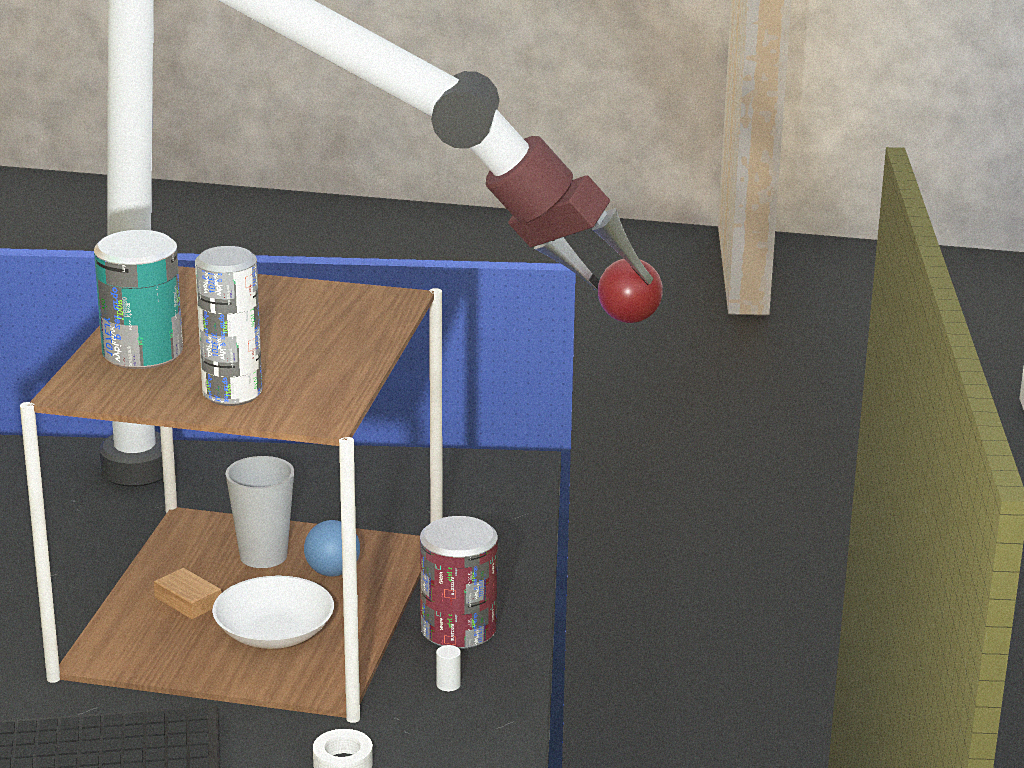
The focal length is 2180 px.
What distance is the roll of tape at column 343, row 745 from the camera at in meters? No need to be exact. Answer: 1.9
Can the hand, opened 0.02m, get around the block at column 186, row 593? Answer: no
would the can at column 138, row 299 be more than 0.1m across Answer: no
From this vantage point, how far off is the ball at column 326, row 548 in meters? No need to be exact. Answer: 2.2
